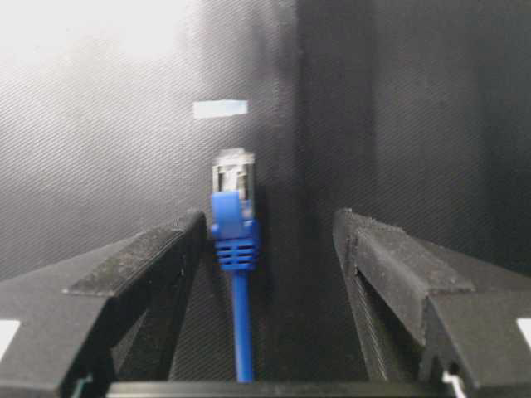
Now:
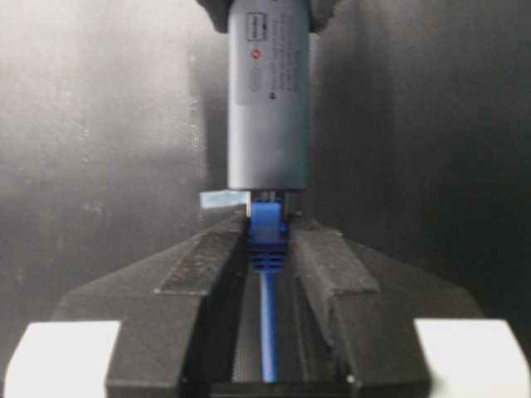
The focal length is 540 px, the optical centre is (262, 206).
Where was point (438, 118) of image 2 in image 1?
out of view
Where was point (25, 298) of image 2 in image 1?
out of view
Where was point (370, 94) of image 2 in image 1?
out of view
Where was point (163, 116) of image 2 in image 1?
out of view
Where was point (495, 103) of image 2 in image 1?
out of view
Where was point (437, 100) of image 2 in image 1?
out of view
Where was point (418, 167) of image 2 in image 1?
out of view
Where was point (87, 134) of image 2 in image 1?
out of view
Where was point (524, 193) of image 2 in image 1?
out of view
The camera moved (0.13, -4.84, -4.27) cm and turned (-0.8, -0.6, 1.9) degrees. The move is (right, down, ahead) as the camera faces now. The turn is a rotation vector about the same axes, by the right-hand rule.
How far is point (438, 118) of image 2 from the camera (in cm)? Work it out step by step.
Match in image 1: out of view, so can't triangulate
Estimated depth ≈ 18.1 cm
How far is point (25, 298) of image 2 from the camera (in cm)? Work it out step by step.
Match in image 1: out of view, so can't triangulate
Estimated depth ≈ 18.3 cm
